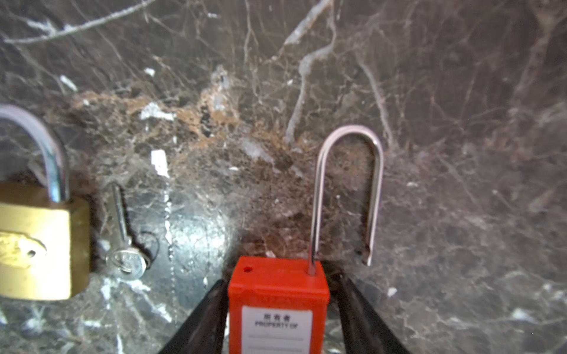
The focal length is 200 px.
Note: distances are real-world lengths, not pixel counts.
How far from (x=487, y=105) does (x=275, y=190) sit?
0.304 feet

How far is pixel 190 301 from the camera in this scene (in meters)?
0.10

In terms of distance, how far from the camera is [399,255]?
0.09 m

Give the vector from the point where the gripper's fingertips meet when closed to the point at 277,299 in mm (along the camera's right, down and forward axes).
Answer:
(-1, -7, -19)

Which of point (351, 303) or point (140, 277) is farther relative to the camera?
point (140, 277)

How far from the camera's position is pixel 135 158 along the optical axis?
0.09 meters

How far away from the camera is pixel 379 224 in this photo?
91 millimetres

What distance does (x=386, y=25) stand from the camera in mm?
75

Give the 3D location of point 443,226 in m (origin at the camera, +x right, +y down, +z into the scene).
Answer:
(0.074, 0.021, 0.091)

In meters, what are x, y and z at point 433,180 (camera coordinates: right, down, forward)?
(0.066, 0.001, 0.087)

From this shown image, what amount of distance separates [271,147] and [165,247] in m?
0.07

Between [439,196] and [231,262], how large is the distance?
9.9 cm

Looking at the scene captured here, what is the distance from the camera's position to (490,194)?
3.45 inches

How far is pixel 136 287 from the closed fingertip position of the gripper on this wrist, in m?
0.07

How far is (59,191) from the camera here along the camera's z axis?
0.08m

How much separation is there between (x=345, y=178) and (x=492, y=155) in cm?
6.3

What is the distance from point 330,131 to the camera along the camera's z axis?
0.08 meters

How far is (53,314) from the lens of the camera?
0.334 feet

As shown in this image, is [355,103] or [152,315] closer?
[355,103]

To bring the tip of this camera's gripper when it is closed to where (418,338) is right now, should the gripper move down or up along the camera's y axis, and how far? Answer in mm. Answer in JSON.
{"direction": "down", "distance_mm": 28}

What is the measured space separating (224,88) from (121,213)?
0.233 feet

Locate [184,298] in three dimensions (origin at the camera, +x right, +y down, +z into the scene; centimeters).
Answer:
(-4.9, 5.6, 9.9)

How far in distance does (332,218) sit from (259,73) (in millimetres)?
66

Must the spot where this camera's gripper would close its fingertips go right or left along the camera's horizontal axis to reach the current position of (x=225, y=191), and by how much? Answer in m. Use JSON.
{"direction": "left", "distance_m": 0.024}
